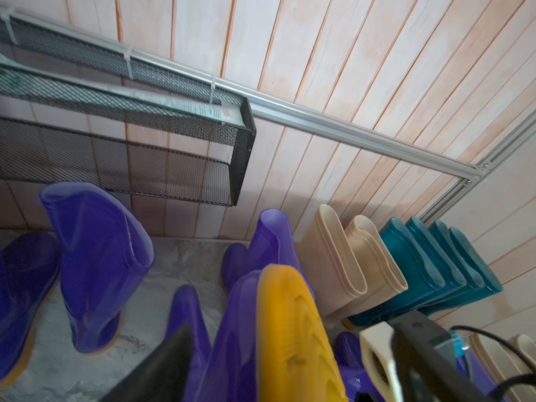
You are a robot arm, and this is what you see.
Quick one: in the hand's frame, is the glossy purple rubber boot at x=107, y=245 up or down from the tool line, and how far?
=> down: 0.075 m
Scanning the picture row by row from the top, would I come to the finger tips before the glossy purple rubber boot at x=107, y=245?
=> no
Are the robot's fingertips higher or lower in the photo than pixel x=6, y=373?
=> higher
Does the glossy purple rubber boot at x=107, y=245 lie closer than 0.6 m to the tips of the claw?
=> yes
